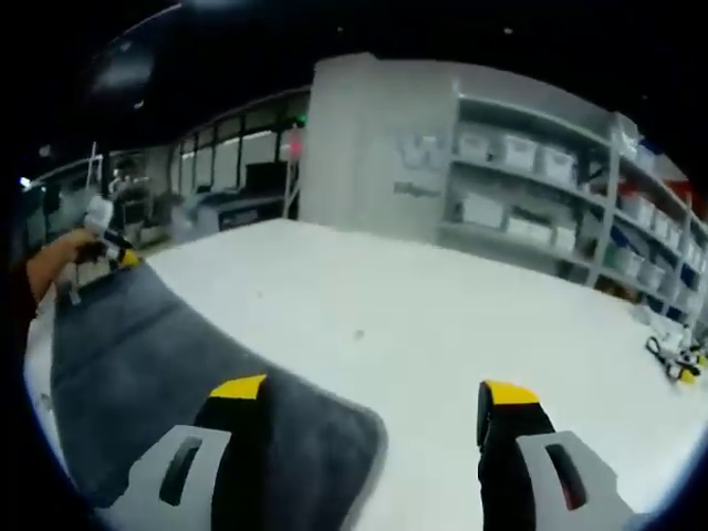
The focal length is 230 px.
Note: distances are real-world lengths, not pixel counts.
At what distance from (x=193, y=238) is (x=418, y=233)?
238.2cm

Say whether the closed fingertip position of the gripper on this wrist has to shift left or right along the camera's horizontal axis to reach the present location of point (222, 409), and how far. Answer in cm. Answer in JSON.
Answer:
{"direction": "left", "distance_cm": 7.3}

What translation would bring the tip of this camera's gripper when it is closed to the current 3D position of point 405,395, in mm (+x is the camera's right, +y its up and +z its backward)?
(26, -69, -94)

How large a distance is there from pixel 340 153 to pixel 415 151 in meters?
0.81

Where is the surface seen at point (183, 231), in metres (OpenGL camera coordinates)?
(-1.965, 0.471, -1.874)

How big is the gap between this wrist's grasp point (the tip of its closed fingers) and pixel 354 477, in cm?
10.2

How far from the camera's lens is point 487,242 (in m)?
2.14

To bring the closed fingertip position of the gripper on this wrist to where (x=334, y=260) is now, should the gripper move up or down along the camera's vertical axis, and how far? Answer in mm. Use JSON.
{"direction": "up", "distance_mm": 94}

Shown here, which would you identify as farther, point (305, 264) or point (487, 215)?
point (487, 215)

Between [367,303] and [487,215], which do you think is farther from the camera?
[487,215]

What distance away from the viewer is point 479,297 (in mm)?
461

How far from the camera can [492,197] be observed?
203.6 cm

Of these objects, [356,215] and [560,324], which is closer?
[560,324]

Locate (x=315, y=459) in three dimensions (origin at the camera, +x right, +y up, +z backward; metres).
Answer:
(-0.042, -0.145, -0.141)

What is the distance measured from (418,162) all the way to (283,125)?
2.33 m

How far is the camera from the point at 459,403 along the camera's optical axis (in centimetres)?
21.1

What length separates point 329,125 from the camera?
219.5 cm

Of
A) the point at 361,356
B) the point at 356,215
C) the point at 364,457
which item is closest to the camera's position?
the point at 364,457

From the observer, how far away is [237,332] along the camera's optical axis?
0.28m

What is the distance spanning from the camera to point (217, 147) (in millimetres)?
3422

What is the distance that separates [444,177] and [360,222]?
1.05 metres

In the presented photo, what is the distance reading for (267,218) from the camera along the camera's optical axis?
7.806 feet

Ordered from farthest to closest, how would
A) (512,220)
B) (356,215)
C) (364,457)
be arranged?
(356,215) → (512,220) → (364,457)

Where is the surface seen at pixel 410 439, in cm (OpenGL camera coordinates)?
(3.7, -14.5, -17.1)

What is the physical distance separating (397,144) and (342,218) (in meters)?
1.03

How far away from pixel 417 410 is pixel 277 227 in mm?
859

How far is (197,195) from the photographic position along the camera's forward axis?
1773 millimetres
